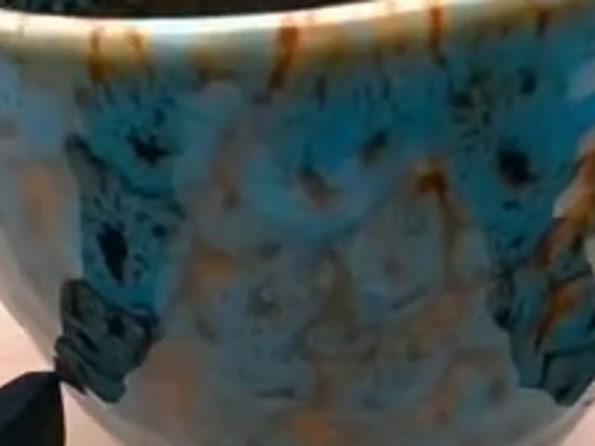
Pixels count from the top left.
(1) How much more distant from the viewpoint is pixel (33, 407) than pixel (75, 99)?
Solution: Measured from the camera, pixel (33, 407) sits behind pixel (75, 99) by 2.4 centimeters.
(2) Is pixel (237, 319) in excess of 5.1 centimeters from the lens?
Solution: Yes
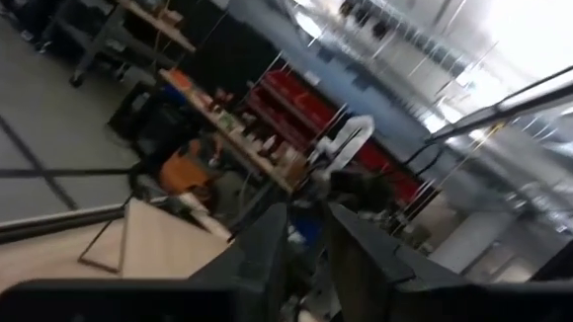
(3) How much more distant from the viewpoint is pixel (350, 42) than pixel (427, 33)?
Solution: Measured from the camera, pixel (350, 42) sits behind pixel (427, 33) by 81.1 centimeters.
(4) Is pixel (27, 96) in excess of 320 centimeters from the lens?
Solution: No
